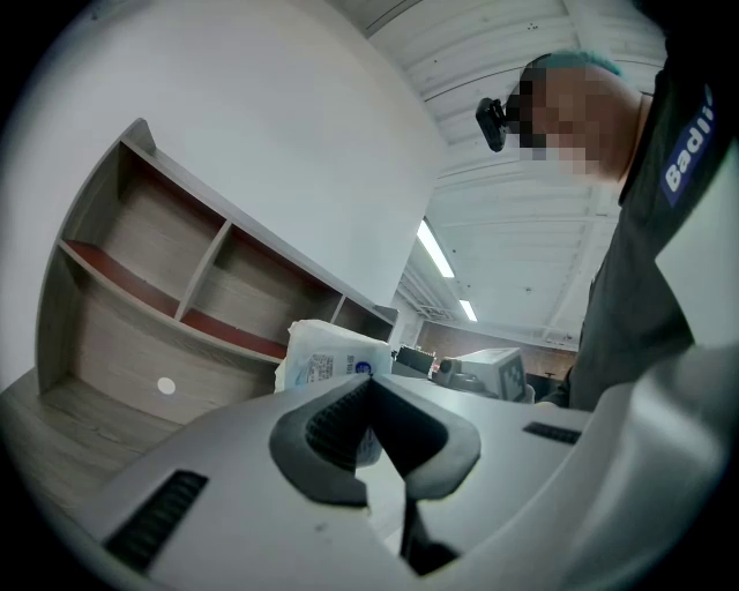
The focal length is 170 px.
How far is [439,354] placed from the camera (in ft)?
16.65

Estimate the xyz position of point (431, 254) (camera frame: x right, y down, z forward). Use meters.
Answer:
(0.809, -0.512, 2.207)

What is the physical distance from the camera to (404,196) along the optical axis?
0.82m

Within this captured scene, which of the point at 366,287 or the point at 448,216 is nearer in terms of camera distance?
the point at 366,287

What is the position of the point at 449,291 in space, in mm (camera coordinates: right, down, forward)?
(1842, -39, 3828)

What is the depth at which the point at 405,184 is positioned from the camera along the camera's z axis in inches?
32.13

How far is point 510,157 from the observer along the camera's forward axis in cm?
106.1

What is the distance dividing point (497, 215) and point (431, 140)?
129.5cm

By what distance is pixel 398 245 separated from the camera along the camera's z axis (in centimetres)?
81.5

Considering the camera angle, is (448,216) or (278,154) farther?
(448,216)

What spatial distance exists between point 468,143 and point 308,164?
5.250ft

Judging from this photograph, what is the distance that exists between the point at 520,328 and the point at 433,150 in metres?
4.94

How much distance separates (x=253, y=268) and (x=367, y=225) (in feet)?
1.46

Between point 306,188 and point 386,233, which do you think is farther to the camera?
point 386,233

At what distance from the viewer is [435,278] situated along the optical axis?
3.69 metres

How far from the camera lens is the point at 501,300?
3258mm

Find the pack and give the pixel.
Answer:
(329, 358)

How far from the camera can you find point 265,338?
1.436 ft
